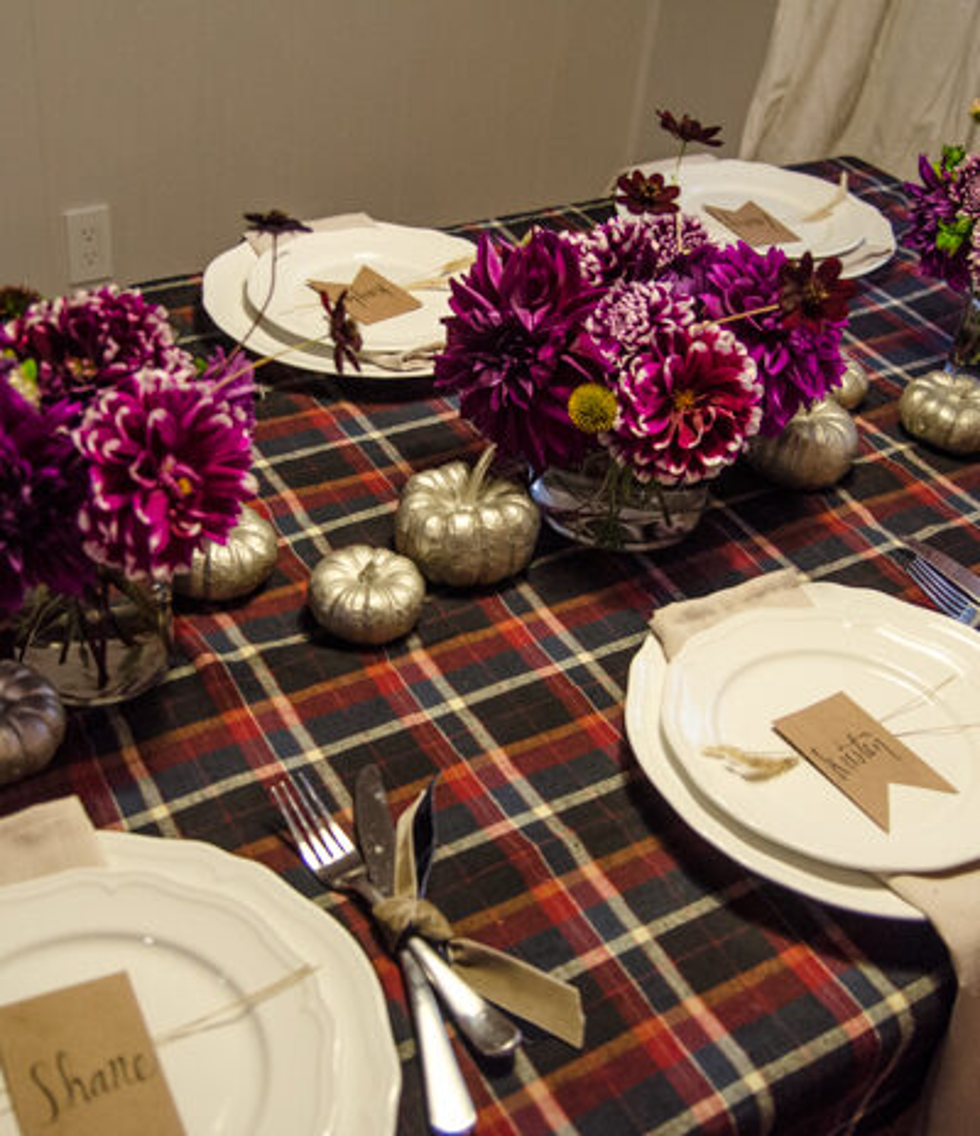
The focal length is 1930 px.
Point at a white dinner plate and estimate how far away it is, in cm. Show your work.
Position in the image: (716, 818)
Endpoints: (648, 637), (863, 914)
Apparent size = sqrt((863 - 648)^2 + (914 - 637)^2) = 351 px
Actual size: about 20.3 cm
Depth = focal length * actual size / apparent size = 1930 * 20.3 / 351 = 111.6 cm
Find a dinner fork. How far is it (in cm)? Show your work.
Position in the image: (356, 880)
Endpoints: (275, 784), (508, 1053)
Apparent size = sqrt((508 - 275)^2 + (1053 - 784)^2) = 356 px
Actual size: about 19.9 cm
Depth = focal length * actual size / apparent size = 1930 * 19.9 / 356 = 107.9 cm
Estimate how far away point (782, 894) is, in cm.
111.1
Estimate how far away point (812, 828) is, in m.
1.11
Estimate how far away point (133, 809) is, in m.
1.11
